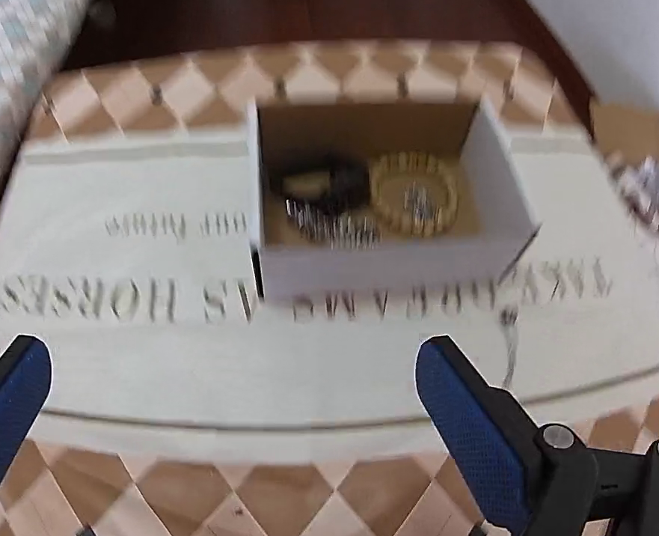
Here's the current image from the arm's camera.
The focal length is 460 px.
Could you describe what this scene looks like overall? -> An open white box with a brown interior sits on a pale printed cloth, with a few bracelet-like items inside. The surface around the cloth has a brown and cream diamond pattern. Two blue-padded gripper fingers reach in from the bottom corners.
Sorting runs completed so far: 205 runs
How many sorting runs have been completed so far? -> 205 runs
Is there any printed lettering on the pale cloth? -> Yes, there is.
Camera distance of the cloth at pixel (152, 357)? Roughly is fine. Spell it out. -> twenty-eight centimetres
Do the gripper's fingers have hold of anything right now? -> No, the fingers are open and not holding anything.
